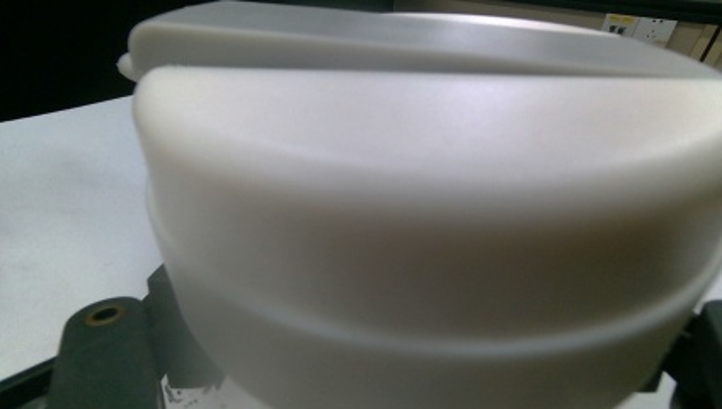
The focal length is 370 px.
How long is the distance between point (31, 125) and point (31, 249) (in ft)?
0.686

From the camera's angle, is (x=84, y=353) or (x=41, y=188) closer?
(x=84, y=353)

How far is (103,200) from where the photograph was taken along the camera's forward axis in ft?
0.832

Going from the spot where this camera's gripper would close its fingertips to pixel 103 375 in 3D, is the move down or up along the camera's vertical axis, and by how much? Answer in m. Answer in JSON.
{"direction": "down", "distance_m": 0.017}

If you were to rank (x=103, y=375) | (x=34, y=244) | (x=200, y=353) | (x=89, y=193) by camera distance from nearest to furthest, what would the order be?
1. (x=103, y=375)
2. (x=200, y=353)
3. (x=34, y=244)
4. (x=89, y=193)

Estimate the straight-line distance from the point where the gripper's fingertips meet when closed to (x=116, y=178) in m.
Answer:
0.256

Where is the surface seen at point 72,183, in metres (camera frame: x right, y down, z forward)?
(-0.212, -0.015, 0.270)

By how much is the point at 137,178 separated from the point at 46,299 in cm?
11.7

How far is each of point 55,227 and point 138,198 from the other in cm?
4.9

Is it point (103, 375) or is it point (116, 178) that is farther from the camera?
point (116, 178)

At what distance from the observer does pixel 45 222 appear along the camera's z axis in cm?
23.3

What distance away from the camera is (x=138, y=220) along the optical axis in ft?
0.785

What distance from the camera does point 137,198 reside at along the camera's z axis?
0.258m

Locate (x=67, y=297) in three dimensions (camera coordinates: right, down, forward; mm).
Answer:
(-149, 47, 187)

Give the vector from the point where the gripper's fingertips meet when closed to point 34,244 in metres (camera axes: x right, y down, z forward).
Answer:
(-0.201, 0.017, 0.104)

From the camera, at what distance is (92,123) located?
1.172ft

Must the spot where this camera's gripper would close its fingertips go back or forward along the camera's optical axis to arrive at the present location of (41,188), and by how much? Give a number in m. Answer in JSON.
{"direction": "forward", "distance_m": 0.151}

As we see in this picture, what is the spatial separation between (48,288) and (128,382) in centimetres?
19.2

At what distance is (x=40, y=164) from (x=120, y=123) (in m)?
0.087

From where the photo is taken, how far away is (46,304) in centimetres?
18.3

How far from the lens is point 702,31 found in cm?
102.9

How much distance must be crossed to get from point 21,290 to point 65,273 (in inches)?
0.74

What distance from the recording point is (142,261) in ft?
0.687

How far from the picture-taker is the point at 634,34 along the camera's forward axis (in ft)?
3.609

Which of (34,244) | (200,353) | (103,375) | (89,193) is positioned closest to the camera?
(103,375)

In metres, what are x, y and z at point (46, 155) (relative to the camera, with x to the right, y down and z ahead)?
(-0.257, -0.040, 0.302)
